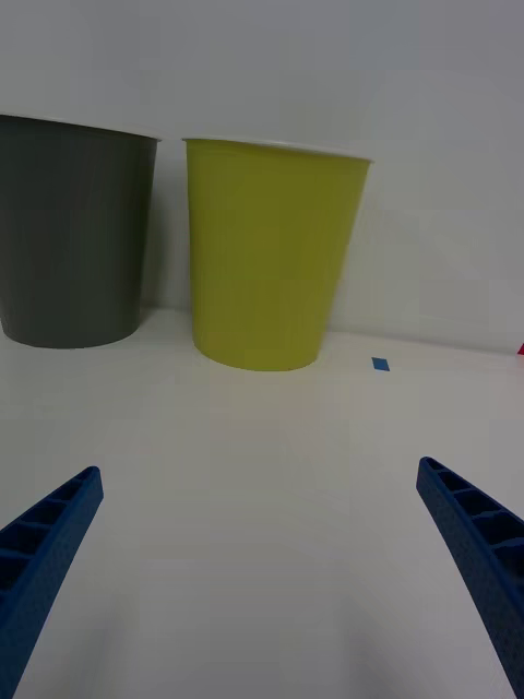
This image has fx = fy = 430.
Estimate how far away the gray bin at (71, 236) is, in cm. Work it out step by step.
Real span ≈ 22.7 cm
Edge pixels: (56, 348), (79, 126)
Span in the image = sqrt((79 - 56)^2 + (348 - 126)^2) = 223 px
Distance from the camera = focal length * real span / span in the image = 430 * 22.7 / 223 = 43.8 cm
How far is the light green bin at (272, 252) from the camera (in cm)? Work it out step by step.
Real span ≈ 22.6 cm
Edge pixels: (253, 369), (278, 146)
Span in the image = sqrt((278 - 253)^2 + (369 - 146)^2) = 224 px
Distance from the camera = focal length * real span / span in the image = 430 * 22.6 / 224 = 43.4 cm
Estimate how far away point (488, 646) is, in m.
0.21
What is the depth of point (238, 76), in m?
0.50
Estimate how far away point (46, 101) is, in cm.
53.1
